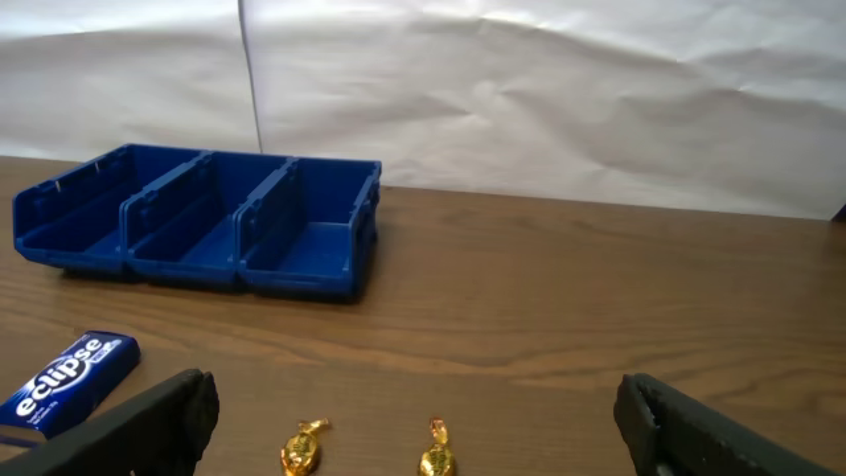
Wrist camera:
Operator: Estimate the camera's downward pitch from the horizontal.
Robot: about 30°
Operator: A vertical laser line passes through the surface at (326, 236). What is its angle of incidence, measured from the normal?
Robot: about 1°
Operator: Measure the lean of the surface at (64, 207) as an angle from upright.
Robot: about 4°
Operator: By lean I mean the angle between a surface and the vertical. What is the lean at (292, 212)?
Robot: about 2°
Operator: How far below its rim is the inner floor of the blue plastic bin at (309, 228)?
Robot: about 78 millimeters
